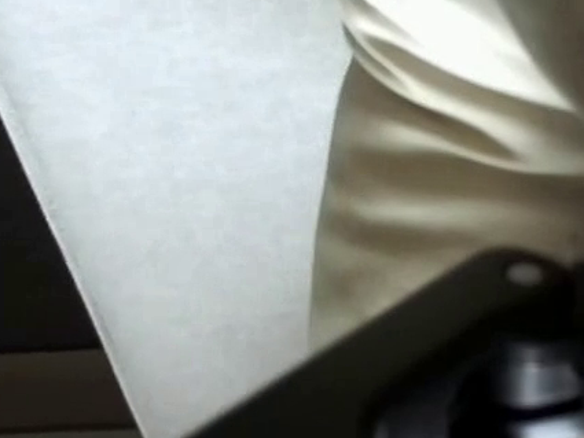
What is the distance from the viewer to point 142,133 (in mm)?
502

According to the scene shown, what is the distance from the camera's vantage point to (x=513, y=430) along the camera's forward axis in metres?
0.122

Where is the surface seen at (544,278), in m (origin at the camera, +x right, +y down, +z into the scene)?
(0.029, 0.007, 0.116)

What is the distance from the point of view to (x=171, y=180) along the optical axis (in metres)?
0.512

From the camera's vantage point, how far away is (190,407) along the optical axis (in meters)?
0.590

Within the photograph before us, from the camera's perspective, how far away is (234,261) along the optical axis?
52.7cm

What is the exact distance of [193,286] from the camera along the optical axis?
543 mm

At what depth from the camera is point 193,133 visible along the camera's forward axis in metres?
0.493

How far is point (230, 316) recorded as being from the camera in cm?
54.7

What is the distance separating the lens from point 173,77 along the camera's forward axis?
479mm

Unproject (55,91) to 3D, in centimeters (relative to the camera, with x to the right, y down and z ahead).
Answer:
(-10.9, -6.1, 50.4)

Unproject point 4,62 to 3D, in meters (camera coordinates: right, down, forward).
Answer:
(-0.132, -0.075, 0.505)

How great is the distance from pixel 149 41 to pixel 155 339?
17.4cm
